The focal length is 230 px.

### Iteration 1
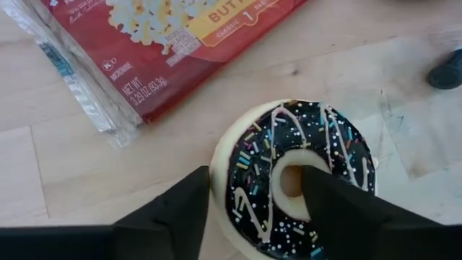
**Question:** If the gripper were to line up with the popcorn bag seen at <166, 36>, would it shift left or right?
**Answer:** left


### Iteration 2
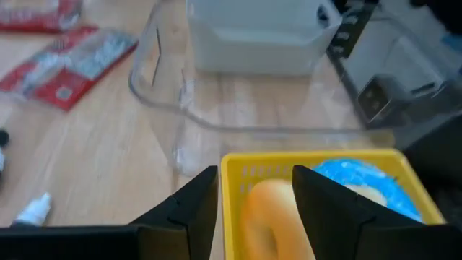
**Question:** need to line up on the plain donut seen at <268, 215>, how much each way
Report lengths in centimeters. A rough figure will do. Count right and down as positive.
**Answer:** (1, 5)

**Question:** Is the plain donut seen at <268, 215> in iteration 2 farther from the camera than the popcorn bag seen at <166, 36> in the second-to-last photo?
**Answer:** Yes

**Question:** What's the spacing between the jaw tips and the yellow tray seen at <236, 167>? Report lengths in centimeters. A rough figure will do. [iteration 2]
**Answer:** 8

